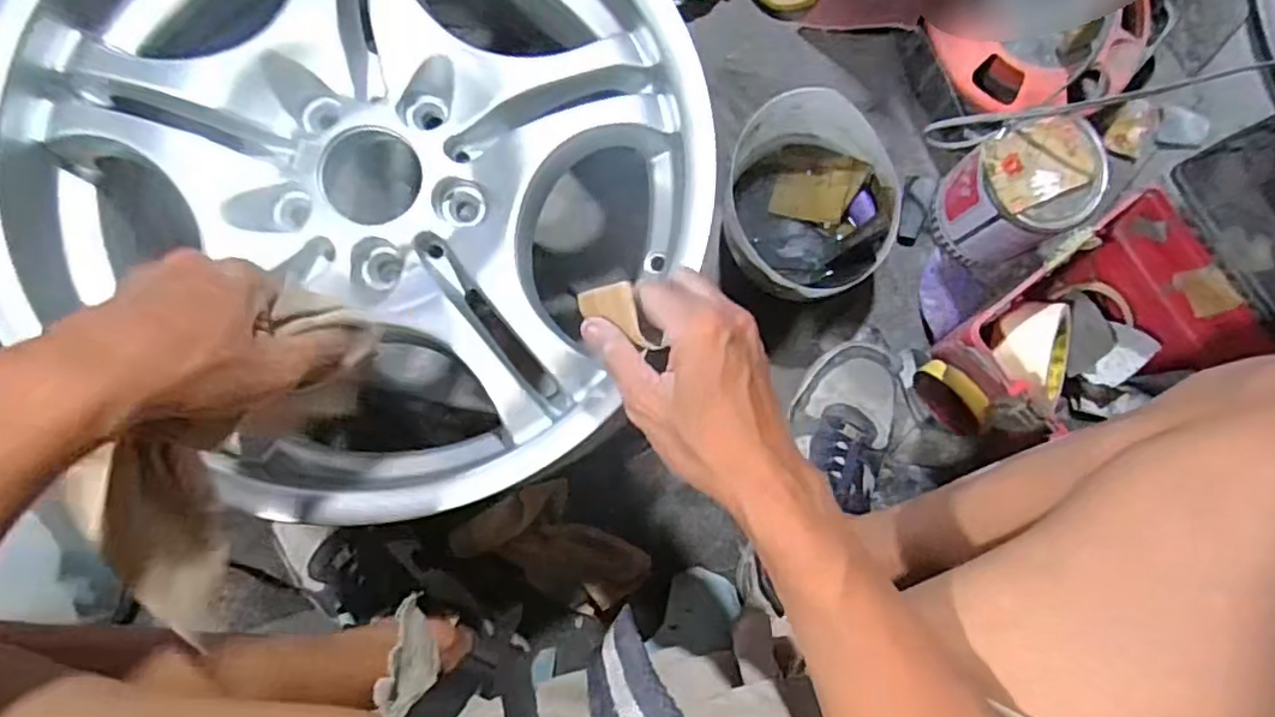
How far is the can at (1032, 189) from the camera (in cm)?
61.3
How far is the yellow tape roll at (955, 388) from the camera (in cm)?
65.8
